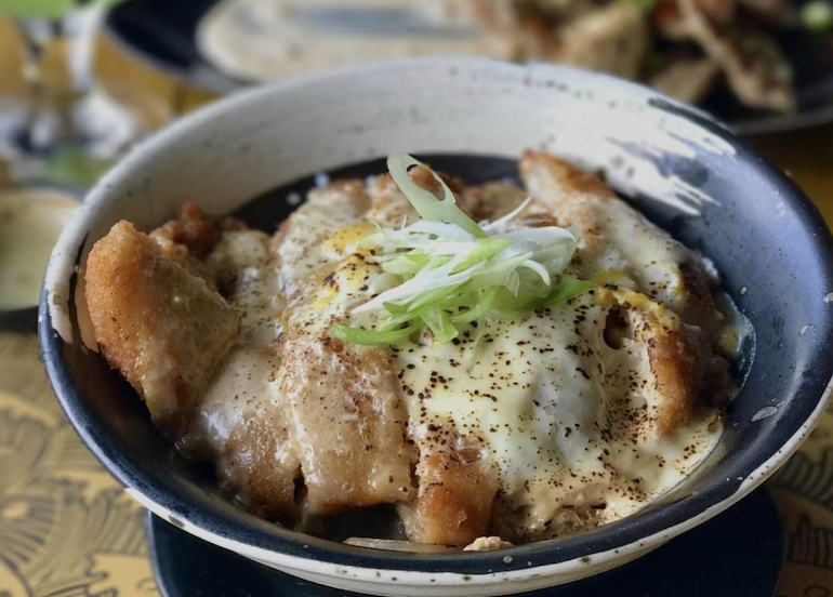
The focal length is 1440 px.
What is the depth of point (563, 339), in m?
0.34
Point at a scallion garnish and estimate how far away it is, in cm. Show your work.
Position in the image: (460, 267)
Edge pixels: (332, 326), (572, 254)
Apparent span = √((572 − 332)² + (326 − 254)²) = 251 px
Real span ≈ 6.1 cm
Depth = focal length × real span ÷ apparent span = 1440 × 6.1 ÷ 251 = 35.0 cm
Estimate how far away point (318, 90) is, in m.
0.44
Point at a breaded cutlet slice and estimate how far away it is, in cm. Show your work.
Position in the image: (156, 323)
Edge pixels: (113, 228), (195, 403)
Apparent span = √((195 − 113)² + (403 − 228)²) = 193 px
Real span ≈ 4.6 cm
Depth = focal length × real span ÷ apparent span = 1440 × 4.6 ÷ 193 = 34.3 cm
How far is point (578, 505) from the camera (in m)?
0.33
